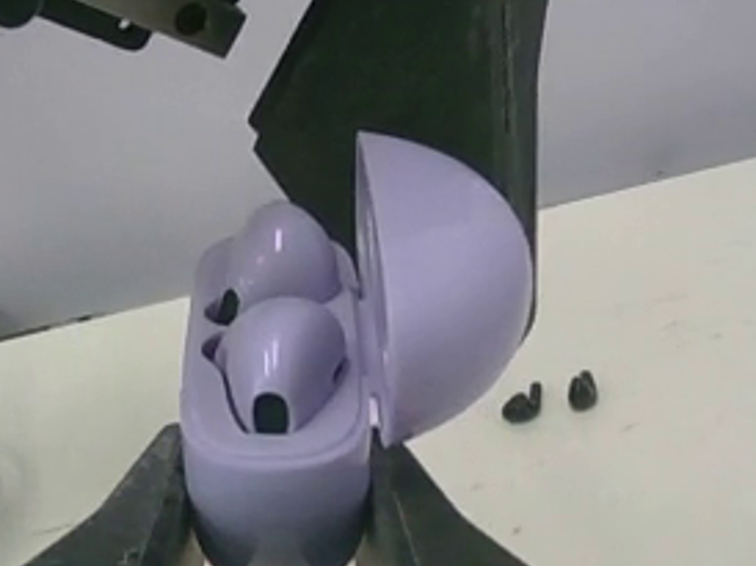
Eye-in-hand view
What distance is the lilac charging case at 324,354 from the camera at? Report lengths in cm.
11.1 centimetres
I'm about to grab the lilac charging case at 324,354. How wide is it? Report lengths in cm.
4.6 centimetres
